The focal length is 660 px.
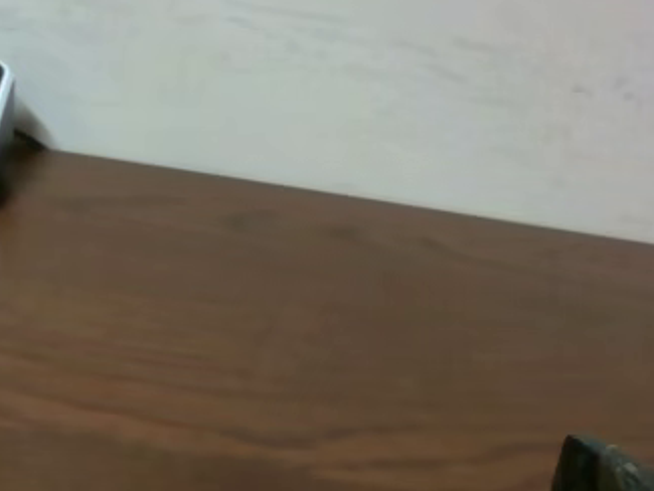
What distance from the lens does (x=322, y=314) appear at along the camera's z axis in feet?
1.45

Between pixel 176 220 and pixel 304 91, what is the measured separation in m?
0.16

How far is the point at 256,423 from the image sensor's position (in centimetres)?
33.7

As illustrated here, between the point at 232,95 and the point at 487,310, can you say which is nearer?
the point at 487,310

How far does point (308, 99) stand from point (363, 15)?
8.0 centimetres

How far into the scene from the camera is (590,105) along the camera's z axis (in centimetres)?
59.2

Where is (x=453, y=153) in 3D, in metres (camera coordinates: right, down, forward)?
(0.109, -0.080, 0.606)

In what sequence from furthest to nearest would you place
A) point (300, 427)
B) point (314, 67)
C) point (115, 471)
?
point (314, 67) > point (300, 427) > point (115, 471)

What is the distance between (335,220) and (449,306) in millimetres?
133

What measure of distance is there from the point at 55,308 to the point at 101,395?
82 millimetres

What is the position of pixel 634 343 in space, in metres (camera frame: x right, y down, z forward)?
(0.212, 0.069, 0.497)

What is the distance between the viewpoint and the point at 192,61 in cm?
55.1

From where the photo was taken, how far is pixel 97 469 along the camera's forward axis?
285 millimetres

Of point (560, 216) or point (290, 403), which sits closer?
point (290, 403)

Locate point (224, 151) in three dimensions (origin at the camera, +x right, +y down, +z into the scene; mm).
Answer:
(-94, -85, 591)

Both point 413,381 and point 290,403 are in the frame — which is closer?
point 290,403

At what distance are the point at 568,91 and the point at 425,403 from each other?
0.33 m

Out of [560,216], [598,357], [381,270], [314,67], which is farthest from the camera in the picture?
[560,216]

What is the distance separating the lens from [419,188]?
0.62 metres

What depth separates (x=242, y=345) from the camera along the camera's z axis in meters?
0.39

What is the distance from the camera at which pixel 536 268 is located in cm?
56.7

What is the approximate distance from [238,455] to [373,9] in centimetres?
37.9

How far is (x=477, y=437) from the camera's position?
0.37 metres
